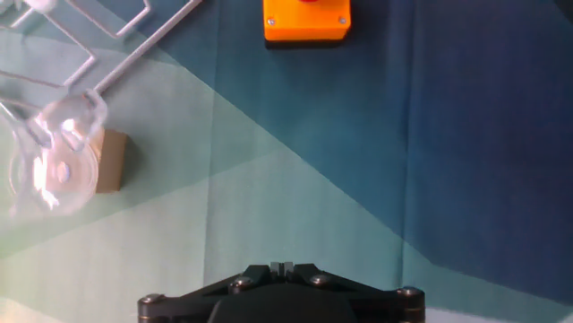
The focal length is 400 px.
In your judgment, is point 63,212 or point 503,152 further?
point 503,152

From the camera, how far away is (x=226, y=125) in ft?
1.386

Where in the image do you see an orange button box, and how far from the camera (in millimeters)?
[306, 19], 359 millimeters

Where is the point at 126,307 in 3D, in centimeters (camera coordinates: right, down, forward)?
(-16.9, 15.5, 42.2)

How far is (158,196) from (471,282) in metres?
0.345

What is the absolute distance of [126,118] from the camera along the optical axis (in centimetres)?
41.7

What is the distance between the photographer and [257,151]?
0.425m

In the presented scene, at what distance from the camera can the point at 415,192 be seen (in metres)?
0.434

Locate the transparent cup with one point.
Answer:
[52,166]

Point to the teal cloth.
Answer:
(295, 197)

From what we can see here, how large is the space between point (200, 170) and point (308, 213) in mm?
121

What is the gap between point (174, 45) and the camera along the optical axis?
0.417 meters

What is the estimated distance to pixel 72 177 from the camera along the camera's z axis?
354mm

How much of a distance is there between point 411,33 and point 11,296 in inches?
19.57

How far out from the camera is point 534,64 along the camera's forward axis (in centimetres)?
43.4

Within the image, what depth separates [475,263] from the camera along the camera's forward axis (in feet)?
1.436

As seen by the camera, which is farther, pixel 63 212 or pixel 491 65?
pixel 491 65

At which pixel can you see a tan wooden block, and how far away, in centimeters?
(112, 161), 38.3 centimeters

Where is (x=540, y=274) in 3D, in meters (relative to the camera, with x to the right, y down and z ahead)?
(0.273, 0.127, 0.440)

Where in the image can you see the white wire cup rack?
(107, 40)

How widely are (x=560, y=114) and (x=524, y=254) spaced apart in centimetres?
15.5
